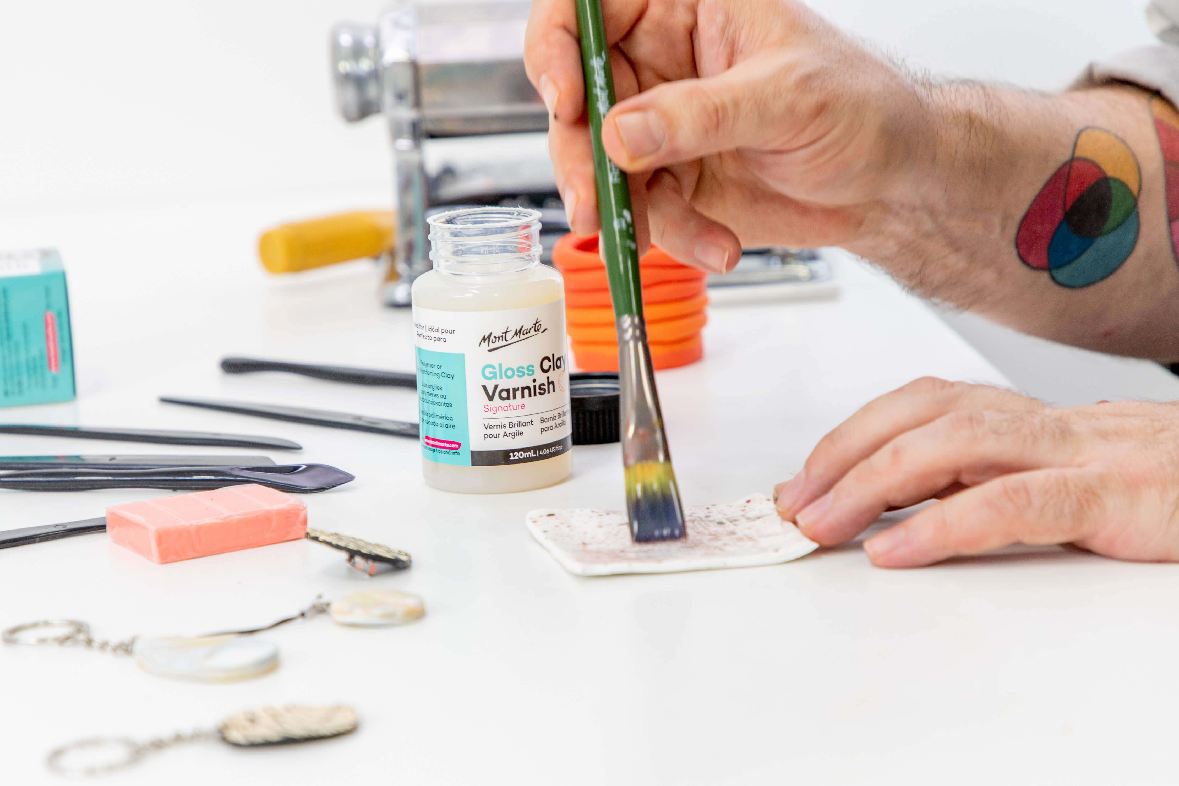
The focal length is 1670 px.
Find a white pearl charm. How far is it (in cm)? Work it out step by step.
Location: (206, 658)
Endpoints: (136, 656), (277, 659)
Apparent span = sqrt((277 - 136)^2 + (659 - 656)^2) = 141 px
Real span ≈ 3.7 cm
Depth = focal length * real span / apparent span = 1670 * 3.7 / 141 = 43.8 cm
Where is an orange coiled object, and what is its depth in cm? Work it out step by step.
Location: (658, 306)
Endpoints: (565, 285), (702, 328)
Apparent span = sqrt((702 - 565)^2 + (328 - 285)^2) = 144 px
Real span ≈ 6.3 cm
Depth = focal length * real span / apparent span = 1670 * 6.3 / 144 = 73.1 cm
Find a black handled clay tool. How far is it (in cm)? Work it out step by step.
Location: (301, 415)
Endpoints: (159, 398), (416, 431)
Apparent span = sqrt((416 - 159)^2 + (431 - 398)^2) = 259 px
Real span ≈ 10.1 cm
Depth = focal length * real span / apparent span = 1670 * 10.1 / 259 = 65.1 cm
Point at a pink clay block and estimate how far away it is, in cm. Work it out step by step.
Location: (205, 522)
Endpoints: (106, 529), (304, 513)
Apparent span = sqrt((304 - 106)^2 + (529 - 513)^2) = 199 px
Real span ≈ 6.2 cm
Depth = focal length * real span / apparent span = 1670 * 6.2 / 199 = 52.0 cm
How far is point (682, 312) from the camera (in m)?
0.732
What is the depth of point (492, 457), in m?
0.554
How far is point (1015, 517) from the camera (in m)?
0.480
